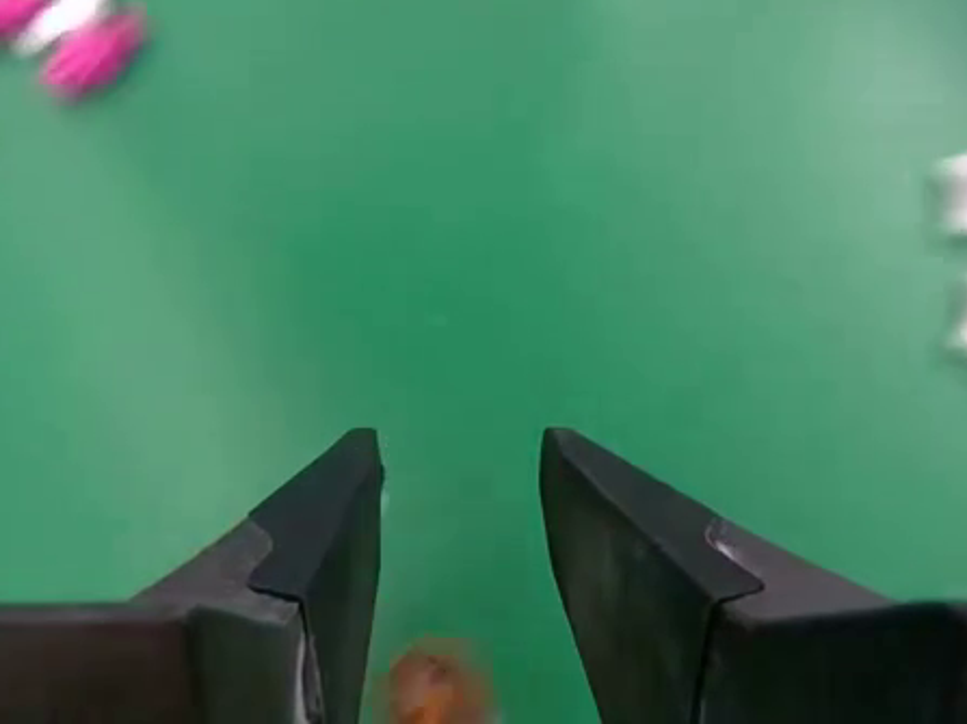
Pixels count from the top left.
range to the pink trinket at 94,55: 0.24 m
